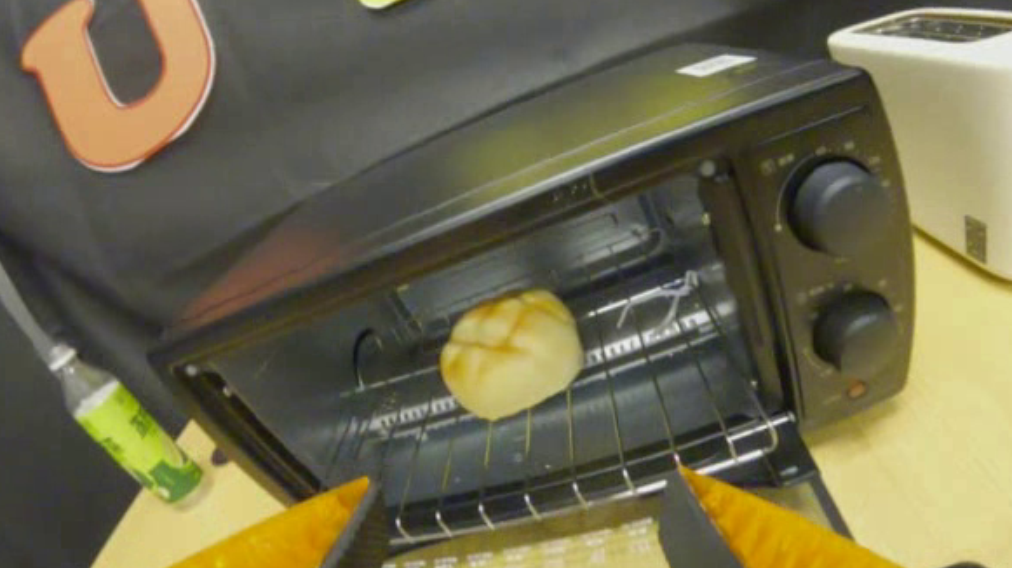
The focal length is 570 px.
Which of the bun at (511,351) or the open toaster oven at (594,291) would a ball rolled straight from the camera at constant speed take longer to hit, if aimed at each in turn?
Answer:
the open toaster oven
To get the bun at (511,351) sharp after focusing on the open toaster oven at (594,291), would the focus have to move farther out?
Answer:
no
